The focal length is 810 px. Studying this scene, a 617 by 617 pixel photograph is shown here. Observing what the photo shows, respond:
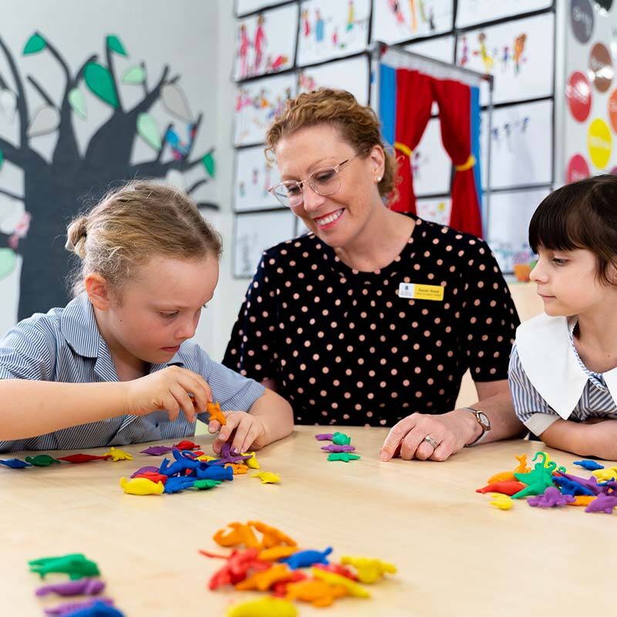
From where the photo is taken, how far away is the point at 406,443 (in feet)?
4.62

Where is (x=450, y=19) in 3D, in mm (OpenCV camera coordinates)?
(698, -1424, 3986)

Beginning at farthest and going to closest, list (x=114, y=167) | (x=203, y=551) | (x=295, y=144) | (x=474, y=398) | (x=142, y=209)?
(x=114, y=167) > (x=474, y=398) > (x=295, y=144) > (x=142, y=209) > (x=203, y=551)

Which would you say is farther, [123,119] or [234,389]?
[123,119]

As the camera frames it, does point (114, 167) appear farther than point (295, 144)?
Yes

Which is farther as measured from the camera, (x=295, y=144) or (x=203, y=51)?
(x=203, y=51)

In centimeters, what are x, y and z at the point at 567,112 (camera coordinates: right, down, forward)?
(116, -87, 362)

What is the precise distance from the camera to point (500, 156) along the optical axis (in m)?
3.80

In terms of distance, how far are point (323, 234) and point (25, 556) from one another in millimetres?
1337

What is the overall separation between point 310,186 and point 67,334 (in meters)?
0.72

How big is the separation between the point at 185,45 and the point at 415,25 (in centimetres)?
158

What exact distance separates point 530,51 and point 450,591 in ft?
11.2

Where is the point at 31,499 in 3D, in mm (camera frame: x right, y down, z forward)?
(-365, 252, 1065)

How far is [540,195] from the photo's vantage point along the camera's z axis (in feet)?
12.0

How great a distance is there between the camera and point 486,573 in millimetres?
761

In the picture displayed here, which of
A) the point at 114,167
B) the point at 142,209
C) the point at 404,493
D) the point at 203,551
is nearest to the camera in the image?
the point at 203,551

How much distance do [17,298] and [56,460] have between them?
320 cm

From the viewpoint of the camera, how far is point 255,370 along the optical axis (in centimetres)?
212

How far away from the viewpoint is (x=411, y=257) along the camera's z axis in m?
2.06

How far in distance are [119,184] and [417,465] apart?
357cm

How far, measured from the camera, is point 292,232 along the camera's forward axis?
15.7 feet

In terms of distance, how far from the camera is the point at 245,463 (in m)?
1.36

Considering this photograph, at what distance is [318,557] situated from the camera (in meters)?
0.77
